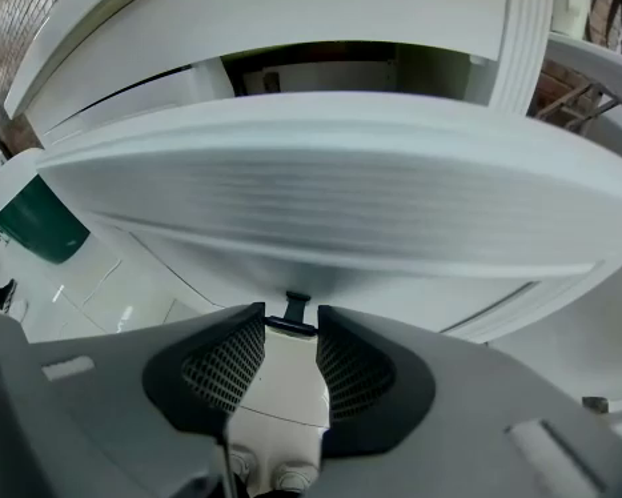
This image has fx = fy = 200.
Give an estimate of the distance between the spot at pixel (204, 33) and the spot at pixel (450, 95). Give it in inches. 10.6
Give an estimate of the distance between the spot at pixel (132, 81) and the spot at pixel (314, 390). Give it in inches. 28.3
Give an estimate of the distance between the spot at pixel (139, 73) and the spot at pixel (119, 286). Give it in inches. 35.6
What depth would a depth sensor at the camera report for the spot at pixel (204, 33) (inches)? 4.2
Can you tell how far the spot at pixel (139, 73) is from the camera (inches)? 5.2
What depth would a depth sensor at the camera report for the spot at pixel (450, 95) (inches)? 6.4
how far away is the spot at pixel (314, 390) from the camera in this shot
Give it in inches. 19.5
